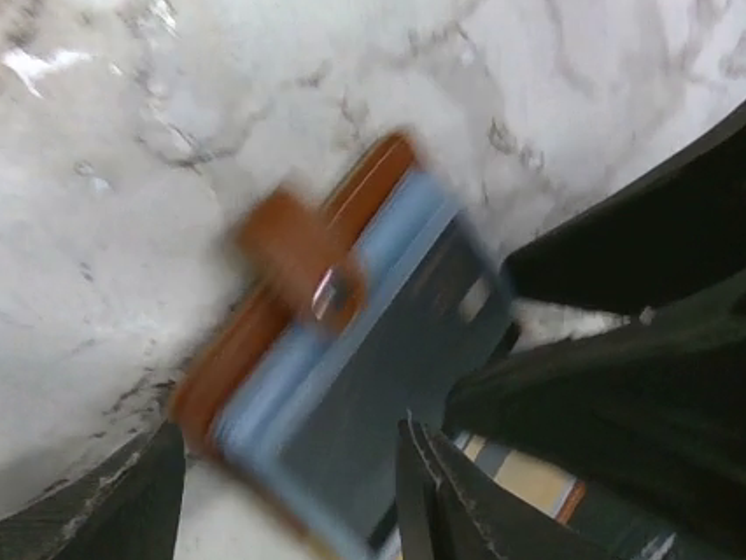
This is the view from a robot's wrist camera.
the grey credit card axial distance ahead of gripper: 3cm
